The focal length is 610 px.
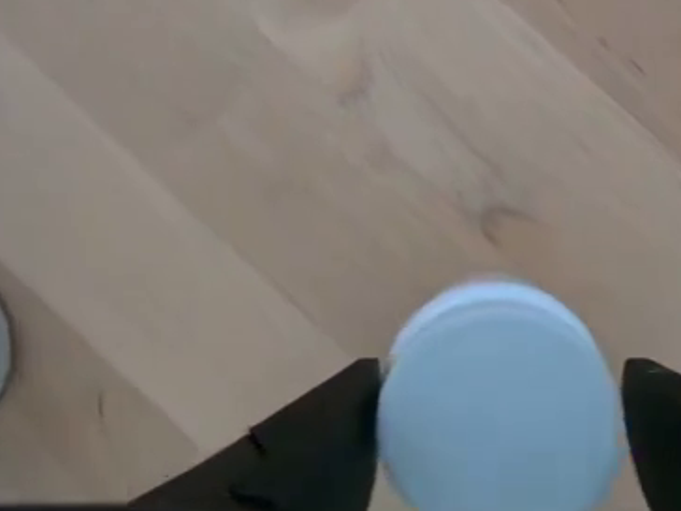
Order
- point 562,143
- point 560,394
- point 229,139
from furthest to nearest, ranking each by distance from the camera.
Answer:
point 229,139 > point 562,143 > point 560,394

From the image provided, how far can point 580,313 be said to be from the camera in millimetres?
147

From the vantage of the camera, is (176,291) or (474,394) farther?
(176,291)

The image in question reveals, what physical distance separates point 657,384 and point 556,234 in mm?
69

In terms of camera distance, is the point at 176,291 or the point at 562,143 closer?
the point at 562,143

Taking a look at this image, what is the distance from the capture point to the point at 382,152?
0.159 metres

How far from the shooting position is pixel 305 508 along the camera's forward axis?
66 millimetres

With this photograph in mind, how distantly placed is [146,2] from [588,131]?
0.122 metres

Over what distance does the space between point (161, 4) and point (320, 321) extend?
0.095 metres

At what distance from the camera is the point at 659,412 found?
0.082m

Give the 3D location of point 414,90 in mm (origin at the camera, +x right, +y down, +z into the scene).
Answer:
(20, -43, 156)

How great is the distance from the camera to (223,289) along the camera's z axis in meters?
0.170

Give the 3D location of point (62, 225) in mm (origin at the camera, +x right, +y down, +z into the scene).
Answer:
(-75, -8, 181)

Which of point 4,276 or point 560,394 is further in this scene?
point 4,276

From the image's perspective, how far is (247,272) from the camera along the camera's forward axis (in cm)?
16.8

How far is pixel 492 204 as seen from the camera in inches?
5.98

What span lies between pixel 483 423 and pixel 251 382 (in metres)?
0.094

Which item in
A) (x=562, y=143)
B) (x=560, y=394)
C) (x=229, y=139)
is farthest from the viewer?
(x=229, y=139)

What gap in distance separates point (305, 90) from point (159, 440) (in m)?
0.104

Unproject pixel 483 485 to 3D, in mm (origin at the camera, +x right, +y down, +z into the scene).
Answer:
(21, 34, 86)

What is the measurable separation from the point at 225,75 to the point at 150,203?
4.0 centimetres

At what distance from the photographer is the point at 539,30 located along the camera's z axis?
0.148 m

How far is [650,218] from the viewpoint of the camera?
142mm
